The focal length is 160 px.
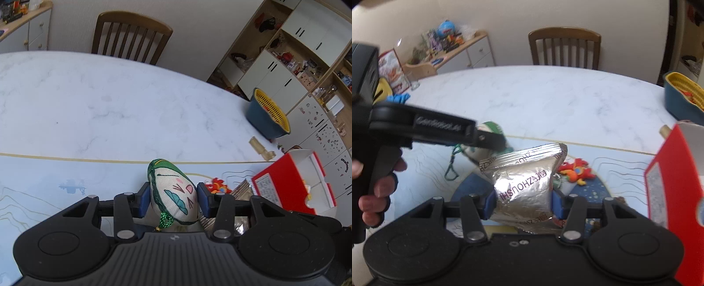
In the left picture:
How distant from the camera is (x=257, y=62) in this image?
2.052 meters

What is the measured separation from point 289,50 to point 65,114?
296.4 cm

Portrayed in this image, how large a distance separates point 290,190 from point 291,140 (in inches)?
74.79

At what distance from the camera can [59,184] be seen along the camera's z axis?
0.551 ft

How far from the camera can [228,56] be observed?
8.622 feet

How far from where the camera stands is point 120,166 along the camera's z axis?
0.224 meters

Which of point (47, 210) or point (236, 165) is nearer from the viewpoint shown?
point (47, 210)

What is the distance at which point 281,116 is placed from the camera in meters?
0.516

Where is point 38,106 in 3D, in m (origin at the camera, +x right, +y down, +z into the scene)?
(-0.234, -0.069, 0.205)

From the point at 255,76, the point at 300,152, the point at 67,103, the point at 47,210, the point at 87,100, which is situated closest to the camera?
the point at 47,210

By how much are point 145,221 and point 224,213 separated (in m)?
0.145

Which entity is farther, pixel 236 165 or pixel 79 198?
pixel 236 165

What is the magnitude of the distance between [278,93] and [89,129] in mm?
2308

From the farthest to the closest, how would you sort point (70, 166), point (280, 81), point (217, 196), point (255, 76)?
point (255, 76), point (280, 81), point (70, 166), point (217, 196)

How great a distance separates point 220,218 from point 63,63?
1.382 ft

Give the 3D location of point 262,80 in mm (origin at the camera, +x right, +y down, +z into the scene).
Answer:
(1297, -975, 2022)

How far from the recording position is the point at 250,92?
2256 mm

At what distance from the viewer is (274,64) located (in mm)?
1804

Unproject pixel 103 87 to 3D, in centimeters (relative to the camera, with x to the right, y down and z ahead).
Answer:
(-14.2, -12.1, 29.7)

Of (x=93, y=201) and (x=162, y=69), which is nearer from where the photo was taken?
(x=93, y=201)

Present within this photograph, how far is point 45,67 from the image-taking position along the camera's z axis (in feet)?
0.835

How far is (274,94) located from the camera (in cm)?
186.9

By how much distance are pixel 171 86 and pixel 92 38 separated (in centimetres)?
82.2
